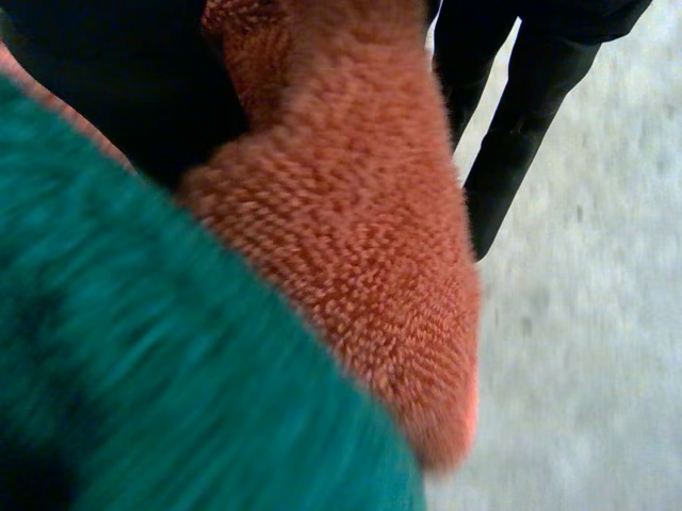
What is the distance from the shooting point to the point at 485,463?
1.420 ft

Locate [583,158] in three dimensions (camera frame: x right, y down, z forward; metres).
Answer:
(0.289, -0.110, 0.489)

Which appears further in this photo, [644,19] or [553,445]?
[644,19]

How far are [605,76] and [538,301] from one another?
293mm

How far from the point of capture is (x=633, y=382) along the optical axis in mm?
436

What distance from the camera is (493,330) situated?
458 mm

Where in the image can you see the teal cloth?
[139,372]

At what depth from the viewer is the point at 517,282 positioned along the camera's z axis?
467 millimetres

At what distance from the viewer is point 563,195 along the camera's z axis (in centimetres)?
48.2

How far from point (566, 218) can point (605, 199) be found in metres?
0.051

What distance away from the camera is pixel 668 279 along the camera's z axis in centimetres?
45.4

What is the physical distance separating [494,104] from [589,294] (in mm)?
248

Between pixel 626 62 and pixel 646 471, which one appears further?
pixel 626 62

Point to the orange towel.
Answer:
(362,214)

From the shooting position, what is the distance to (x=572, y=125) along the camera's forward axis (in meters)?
0.498

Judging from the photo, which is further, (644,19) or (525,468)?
(644,19)

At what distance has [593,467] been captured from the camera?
424 mm

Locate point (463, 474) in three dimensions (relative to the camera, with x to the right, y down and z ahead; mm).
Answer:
(130, 231, 432)

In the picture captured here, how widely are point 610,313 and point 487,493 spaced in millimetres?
231
